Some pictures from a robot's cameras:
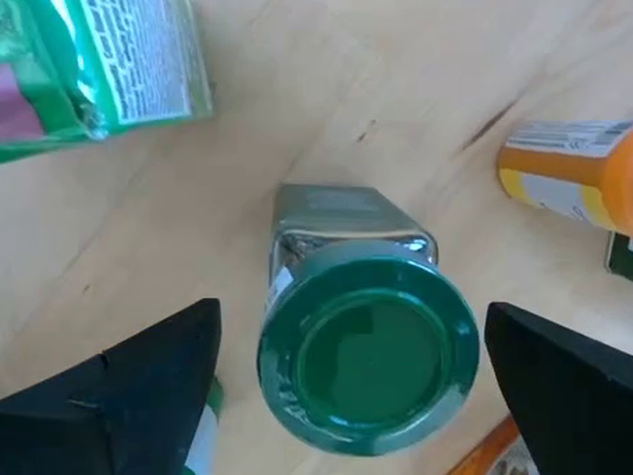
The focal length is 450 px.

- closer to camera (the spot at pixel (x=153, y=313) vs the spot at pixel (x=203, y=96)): the spot at pixel (x=203, y=96)
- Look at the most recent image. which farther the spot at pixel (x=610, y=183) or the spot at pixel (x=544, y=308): the spot at pixel (x=544, y=308)
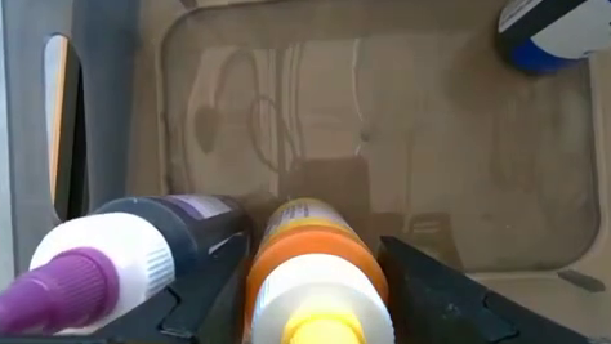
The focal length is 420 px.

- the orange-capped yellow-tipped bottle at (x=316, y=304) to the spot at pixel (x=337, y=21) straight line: 13.8 cm
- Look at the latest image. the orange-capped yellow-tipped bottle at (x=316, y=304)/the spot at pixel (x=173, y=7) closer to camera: the orange-capped yellow-tipped bottle at (x=316, y=304)
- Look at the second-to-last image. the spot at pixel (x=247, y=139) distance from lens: 18.2 cm
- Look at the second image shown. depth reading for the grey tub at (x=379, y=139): 17.7 cm
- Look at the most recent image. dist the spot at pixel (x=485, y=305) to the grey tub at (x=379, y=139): 11.3 cm
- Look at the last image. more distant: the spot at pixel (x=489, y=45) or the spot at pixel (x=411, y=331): the spot at pixel (x=489, y=45)
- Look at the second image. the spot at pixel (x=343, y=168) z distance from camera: 17.7 cm
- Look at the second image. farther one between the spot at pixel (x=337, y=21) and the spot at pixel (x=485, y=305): the spot at pixel (x=337, y=21)
